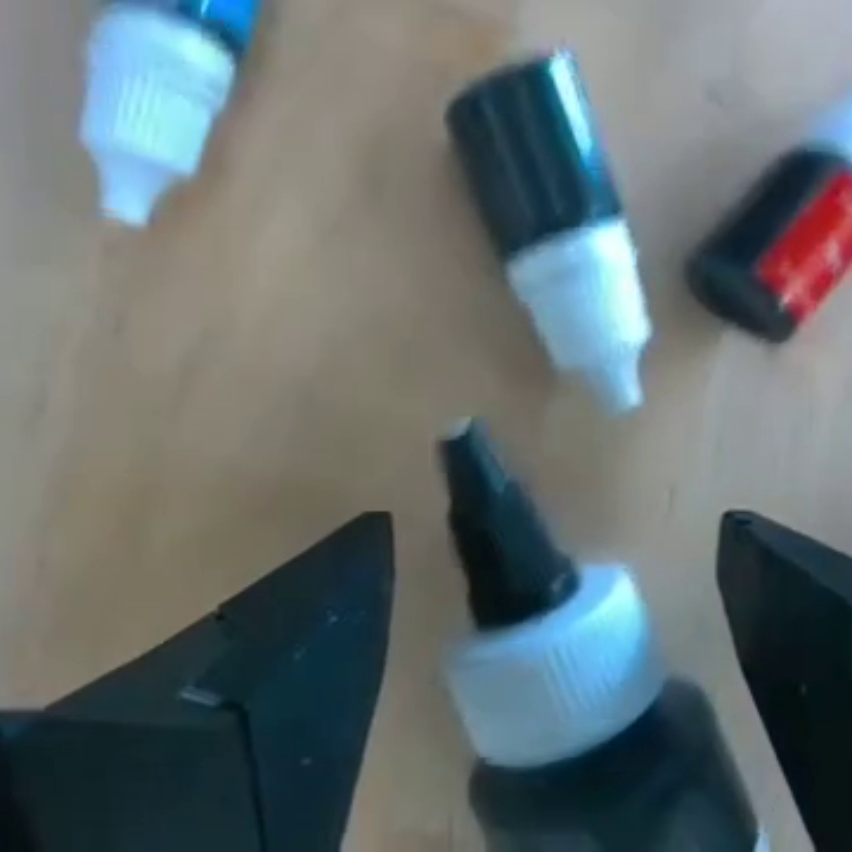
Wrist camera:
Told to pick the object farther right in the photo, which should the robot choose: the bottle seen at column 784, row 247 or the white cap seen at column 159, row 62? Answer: the bottle
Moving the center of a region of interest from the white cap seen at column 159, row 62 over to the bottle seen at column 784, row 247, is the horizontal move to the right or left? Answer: right
